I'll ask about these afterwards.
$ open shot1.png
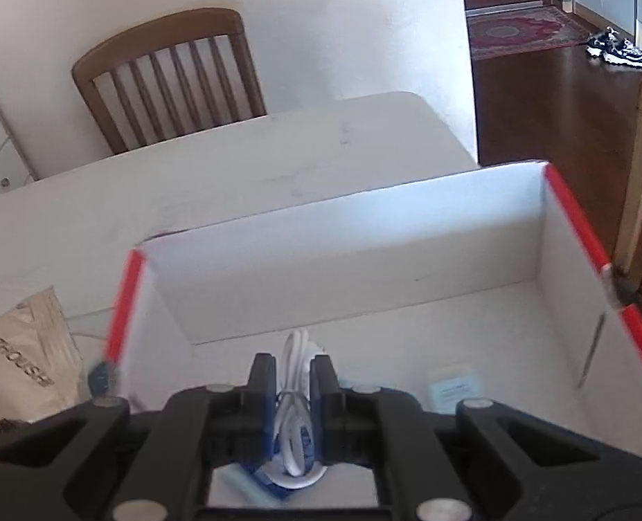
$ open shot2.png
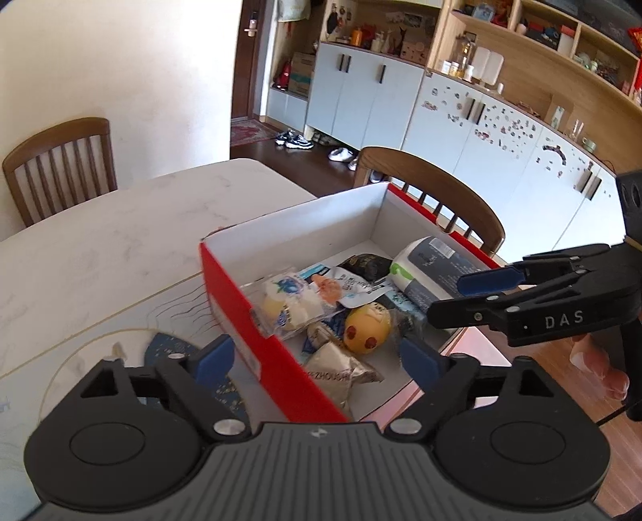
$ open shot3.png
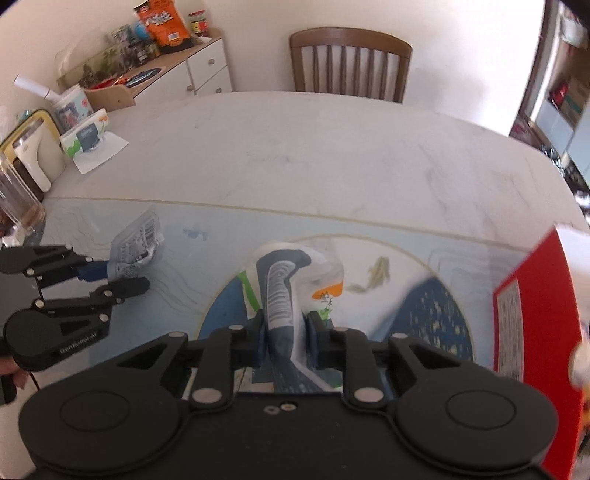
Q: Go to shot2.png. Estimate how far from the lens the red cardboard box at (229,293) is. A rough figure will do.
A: I'd say 10 inches.
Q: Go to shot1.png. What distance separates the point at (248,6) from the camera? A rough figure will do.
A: It's 44 inches away.
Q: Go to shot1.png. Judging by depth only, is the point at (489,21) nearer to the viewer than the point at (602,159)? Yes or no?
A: No.
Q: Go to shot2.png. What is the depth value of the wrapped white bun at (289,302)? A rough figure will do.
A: Depth: 12 inches.
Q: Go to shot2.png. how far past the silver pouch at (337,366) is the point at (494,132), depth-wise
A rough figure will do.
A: The point at (494,132) is 45 inches farther back.
